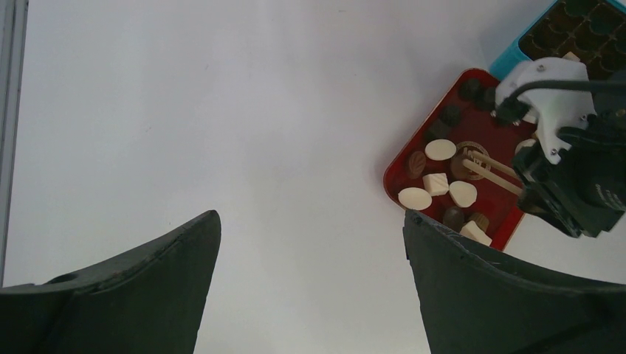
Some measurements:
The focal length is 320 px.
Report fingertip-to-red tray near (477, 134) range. 14.6 inches
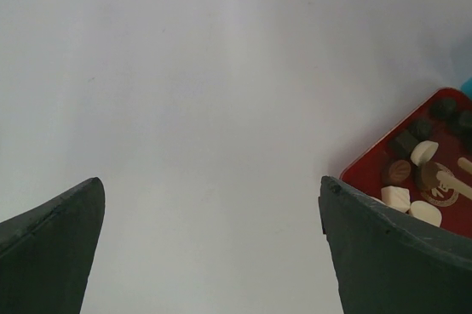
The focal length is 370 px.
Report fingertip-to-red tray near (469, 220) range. 15.9 inches
